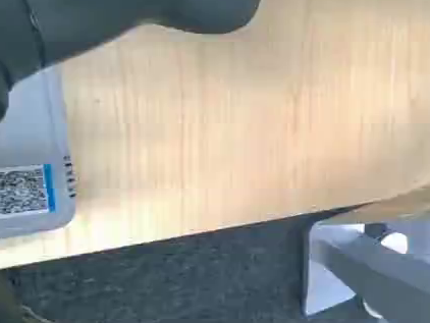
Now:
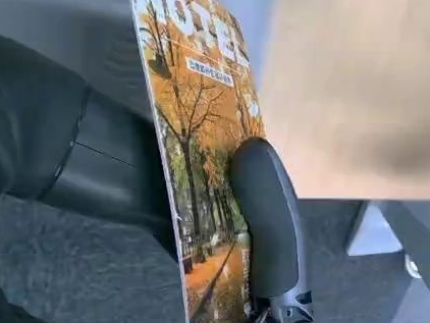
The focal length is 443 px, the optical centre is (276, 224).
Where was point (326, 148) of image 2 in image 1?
[169, 187]
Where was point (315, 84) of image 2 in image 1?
[136, 135]
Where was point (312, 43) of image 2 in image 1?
[120, 103]
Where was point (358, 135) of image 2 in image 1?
[195, 170]
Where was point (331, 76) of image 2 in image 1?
[149, 127]
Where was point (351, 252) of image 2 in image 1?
[308, 310]
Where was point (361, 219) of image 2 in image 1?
[306, 278]
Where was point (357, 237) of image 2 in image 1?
[308, 294]
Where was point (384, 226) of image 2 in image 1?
[331, 277]
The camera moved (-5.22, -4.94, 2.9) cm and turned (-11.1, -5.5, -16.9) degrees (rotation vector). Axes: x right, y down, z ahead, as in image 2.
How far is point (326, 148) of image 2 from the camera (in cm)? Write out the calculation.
Match in image 1: (169, 187)
Lens distortion: small
With the camera's turn undone = (169, 187) rotated by (11.1, 5.5, 16.9) degrees = (238, 76)
Disparity in x = 238 - 326 = -88 px
Pixels from centre = 238 - 276 = -38 px
Depth = (focal length · move right - pixels from centre · move ahead) / disparity = (443 · (-5.22) - (-38) · 2.9) / (-88) = (-2312.46 - (-110.2)) / (-88) = -2202.26 / (-88) = 25.0 cm
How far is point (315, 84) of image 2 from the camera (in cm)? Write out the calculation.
Match in image 1: (136, 135)
Lens distortion: small
With the camera's turn undone = (136, 135) rotated by (11.1, 5.5, 16.9) degrees = (219, 12)
Disparity in x = 219 - 315 = -96 px
Pixels from centre = 219 - 276 = -57 px
Depth = (focal length · move right - pixels from centre · move ahead) / disparity = (443 · (-5.22) - (-57) · 2.9) / (-96) = (-2312.46 - (-165.3)) / (-96) = -2147.16 / (-96) = 22.4 cm
